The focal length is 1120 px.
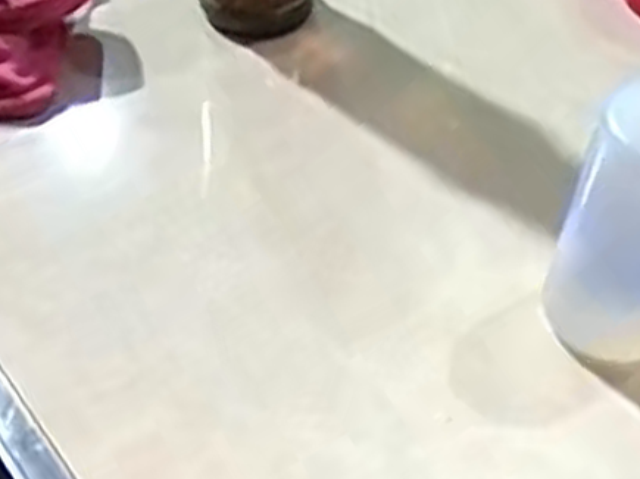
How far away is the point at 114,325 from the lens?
60.6cm

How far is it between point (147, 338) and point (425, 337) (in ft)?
0.49

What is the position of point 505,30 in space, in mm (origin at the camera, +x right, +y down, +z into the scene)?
(127, -144, 811)

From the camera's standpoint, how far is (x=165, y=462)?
54.1 cm

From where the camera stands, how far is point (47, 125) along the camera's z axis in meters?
0.73

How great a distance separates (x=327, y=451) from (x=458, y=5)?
0.41m

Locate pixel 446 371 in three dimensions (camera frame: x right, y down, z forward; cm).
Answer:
(6.6, 6.9, 59.5)

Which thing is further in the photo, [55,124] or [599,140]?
[55,124]

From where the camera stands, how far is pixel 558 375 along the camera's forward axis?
1.947 feet

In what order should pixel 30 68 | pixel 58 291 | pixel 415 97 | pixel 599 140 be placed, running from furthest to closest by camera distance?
pixel 415 97 → pixel 30 68 → pixel 58 291 → pixel 599 140

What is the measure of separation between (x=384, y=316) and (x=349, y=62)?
0.25 m

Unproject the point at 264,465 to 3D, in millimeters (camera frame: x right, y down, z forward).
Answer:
(-27, 109, 536)

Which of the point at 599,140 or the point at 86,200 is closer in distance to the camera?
the point at 599,140

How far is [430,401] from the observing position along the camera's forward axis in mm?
578

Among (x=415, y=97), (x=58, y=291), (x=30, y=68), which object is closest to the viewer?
(x=58, y=291)

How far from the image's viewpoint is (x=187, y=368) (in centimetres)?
58.5

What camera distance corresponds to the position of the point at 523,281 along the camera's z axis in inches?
25.17

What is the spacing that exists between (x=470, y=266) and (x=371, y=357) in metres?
0.09

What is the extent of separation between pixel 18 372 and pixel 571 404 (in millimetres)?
283

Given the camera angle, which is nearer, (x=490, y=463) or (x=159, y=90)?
(x=490, y=463)

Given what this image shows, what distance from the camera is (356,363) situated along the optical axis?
0.59 metres

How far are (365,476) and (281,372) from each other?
0.255 ft

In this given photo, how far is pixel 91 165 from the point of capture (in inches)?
29.57
